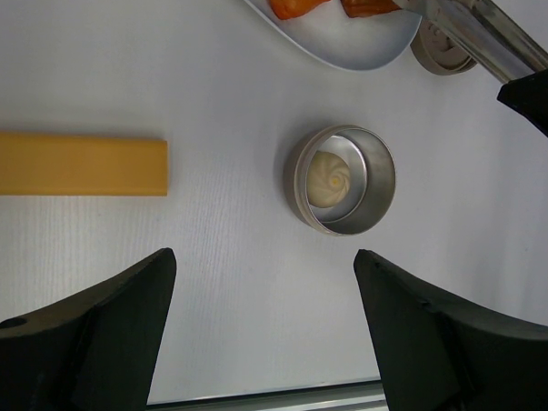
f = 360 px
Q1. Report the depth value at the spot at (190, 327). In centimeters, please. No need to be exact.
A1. 37

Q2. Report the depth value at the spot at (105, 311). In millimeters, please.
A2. 85

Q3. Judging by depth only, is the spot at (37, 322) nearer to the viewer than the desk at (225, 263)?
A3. Yes.

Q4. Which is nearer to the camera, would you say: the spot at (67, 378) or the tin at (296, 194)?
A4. spot at (67, 378)

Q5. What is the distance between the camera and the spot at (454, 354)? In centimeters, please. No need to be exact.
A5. 7

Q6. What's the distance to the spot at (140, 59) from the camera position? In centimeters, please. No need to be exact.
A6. 32

